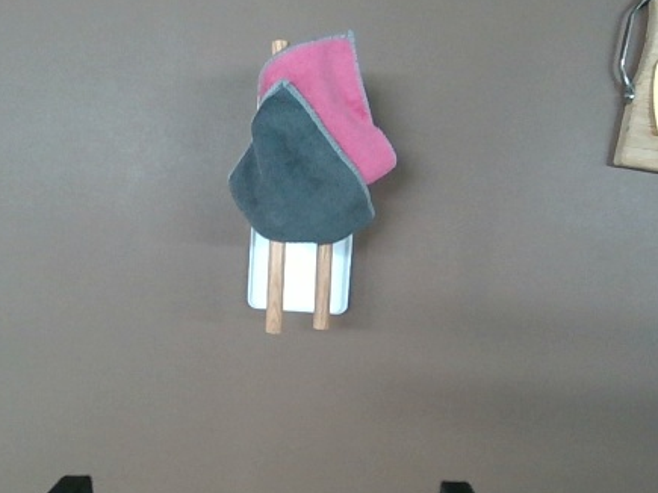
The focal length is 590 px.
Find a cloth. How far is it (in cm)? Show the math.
Position in the image: (297, 188)
Opposite edges: (251, 125), (336, 241)
Size in pixels = √((336 − 251)² + (241 − 125)²) = 144 px
Real size ≈ 12.0 cm
Distance from the camera = focal length × real size / size in pixels = 590 × 12.0 / 144 = 49.2 cm
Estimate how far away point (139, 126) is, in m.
0.61
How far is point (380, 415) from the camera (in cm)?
63.8
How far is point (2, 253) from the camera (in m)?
0.64
